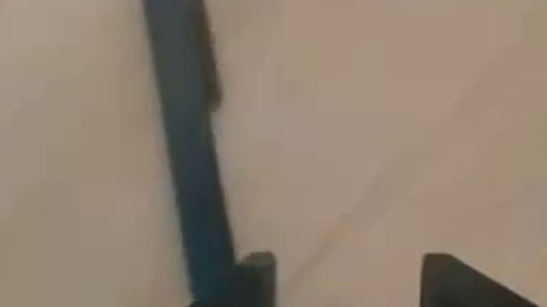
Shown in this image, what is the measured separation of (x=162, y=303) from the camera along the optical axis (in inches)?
5.52

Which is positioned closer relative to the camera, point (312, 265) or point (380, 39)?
point (312, 265)

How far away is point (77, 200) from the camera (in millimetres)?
147

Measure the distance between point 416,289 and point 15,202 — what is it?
8.7 centimetres

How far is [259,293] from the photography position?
92mm

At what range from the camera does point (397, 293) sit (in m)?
0.144

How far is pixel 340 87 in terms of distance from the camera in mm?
161

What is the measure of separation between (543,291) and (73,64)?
11.6 cm

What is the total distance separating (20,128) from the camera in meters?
0.152

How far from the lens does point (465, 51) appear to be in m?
0.166

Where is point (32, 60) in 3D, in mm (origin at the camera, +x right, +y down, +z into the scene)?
(-55, -21, 158)

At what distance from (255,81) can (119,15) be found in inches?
1.41

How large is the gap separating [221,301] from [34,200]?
7.4cm

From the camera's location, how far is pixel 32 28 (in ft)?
0.528

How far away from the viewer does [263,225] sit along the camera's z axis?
0.148m

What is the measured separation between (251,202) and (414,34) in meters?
0.058

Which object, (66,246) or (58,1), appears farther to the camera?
(58,1)

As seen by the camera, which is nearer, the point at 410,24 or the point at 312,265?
the point at 312,265

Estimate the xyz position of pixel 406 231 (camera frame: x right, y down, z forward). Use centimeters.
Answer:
(2.9, 1.7, 14.9)

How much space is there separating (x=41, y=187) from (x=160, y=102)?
0.032m

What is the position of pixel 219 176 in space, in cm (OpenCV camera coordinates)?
(-1.2, 0.5, 14.9)
